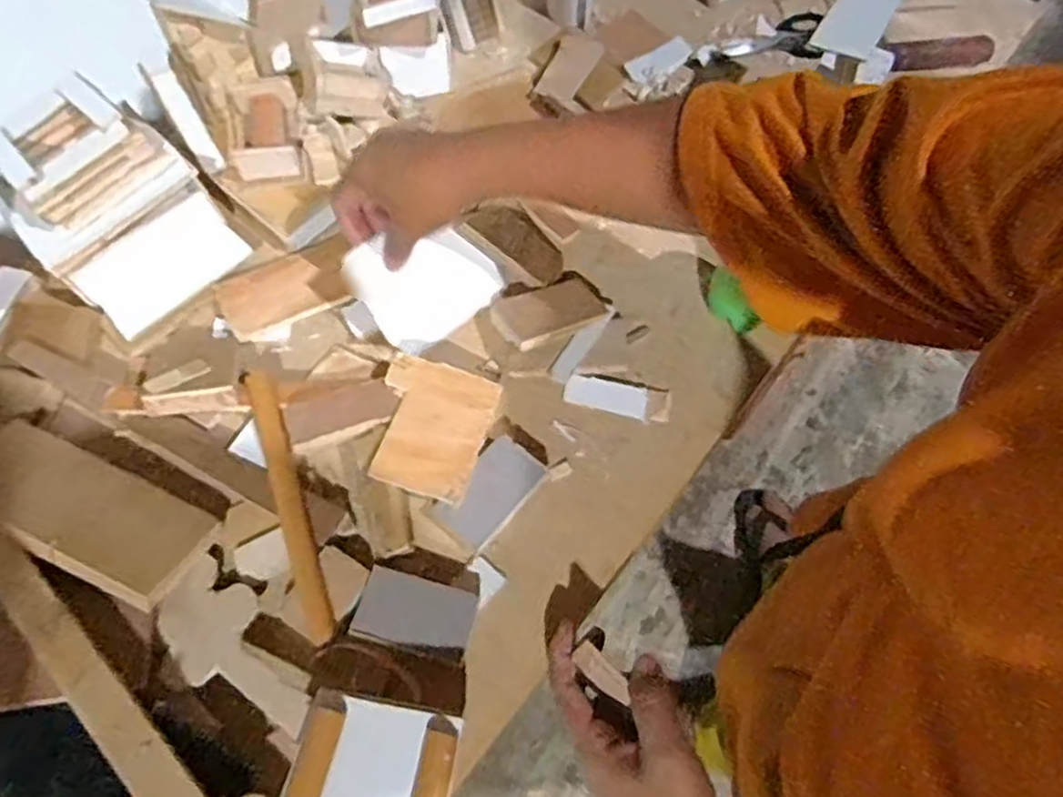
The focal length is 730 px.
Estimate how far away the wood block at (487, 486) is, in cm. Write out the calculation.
Edge pixels: (528, 452), (450, 535)
True size ≈ 8.0 cm
Apparent size = √((528 − 450)² + (535 − 452)²) = 114 px
Distance from the camera = focal length × true size / apparent size = 730 × 8.0 / 114 = 51.2 cm
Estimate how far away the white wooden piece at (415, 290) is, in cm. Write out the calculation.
Edge pixels: (384, 338), (493, 260)
True size ≈ 10.1 cm
Apparent size = √((493 − 384)² + (338 − 260)²) = 134 px
Distance from the camera = focal length × true size / apparent size = 730 × 10.1 / 134 = 55.0 cm
